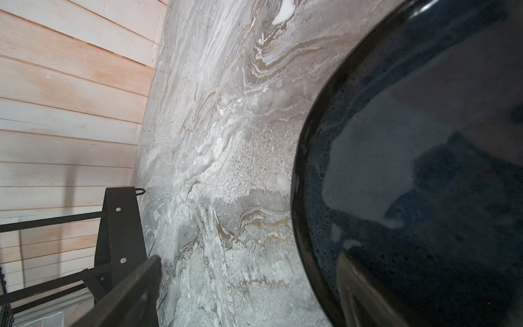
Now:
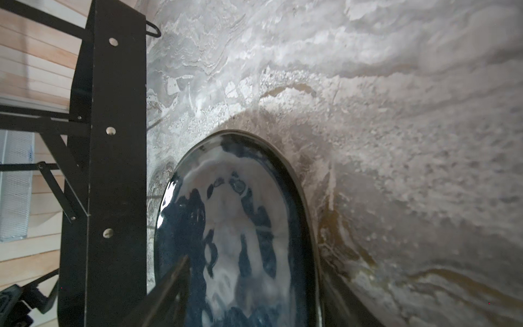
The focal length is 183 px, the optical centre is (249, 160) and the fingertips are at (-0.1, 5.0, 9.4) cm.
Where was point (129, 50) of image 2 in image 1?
[128, 209]
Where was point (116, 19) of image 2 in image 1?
[118, 197]
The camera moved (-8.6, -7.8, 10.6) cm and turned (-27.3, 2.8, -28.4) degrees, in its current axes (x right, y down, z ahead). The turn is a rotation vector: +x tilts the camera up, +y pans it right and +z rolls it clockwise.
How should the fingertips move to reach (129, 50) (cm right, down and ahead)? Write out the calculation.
In image 1: (128, 209)
Lens distortion: small, but non-square pixels can throw off triangulation
Depth ~ 21.2 cm
Right of the camera ~ -13.8 cm
Down from the camera ~ -12.0 cm
From the fingertips = (right, down, depth) - fingertips = (-13.8, -12.0, 21.2) - (-0.1, 5.0, 9.4) = (-13.7, -17.0, 11.8) cm
Between the fingers? no
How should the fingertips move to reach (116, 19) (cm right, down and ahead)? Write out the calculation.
In image 1: (118, 197)
Lens distortion: small, but non-square pixels can throw off triangulation
Depth ~ 20.4 cm
Right of the camera ~ -14.7 cm
Down from the camera ~ -14.8 cm
From the fingertips = (right, down, depth) - fingertips = (-14.7, -14.8, 20.4) - (-0.1, 5.0, 9.4) = (-14.6, -19.8, 11.0) cm
Between the fingers? no
